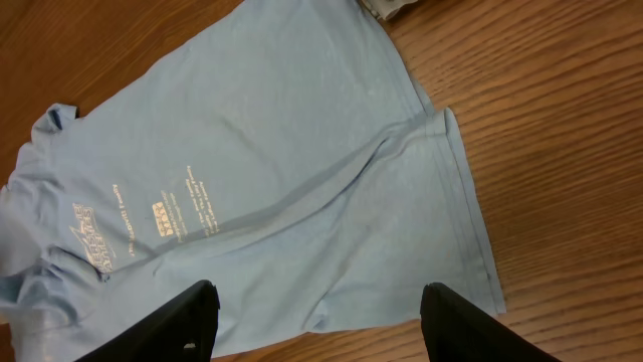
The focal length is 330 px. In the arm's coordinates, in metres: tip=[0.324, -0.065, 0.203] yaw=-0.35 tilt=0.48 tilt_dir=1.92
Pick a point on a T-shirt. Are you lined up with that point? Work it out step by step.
T-shirt: pixel (262, 175)
Going straight down, the gripper lands at: (395, 203)
Gap right in the picture ~ -0.137 m
Gap up in the picture ~ 0.022 m
Picture right, in the arm's axes = (cos(yaw), sin(yaw)) = (cos(-0.35), sin(-0.35)) = (0.939, -0.343)
Picture up, in the arm's axes = (-sin(yaw), cos(yaw)) = (0.343, 0.939)
Move = gap right * picture right + gap up * picture up = -0.137 * (0.939, -0.343) + 0.022 * (0.343, 0.939) = (-0.121, 0.068) m
New position = tip + move = (0.324, -0.065) + (-0.121, 0.068) = (0.203, 0.003) m
Length of the move = sqrt((-0.121)**2 + 0.068**2) = 0.139 m
Lined up (within 0.02 m)? 0.139 >= 0.02, so no
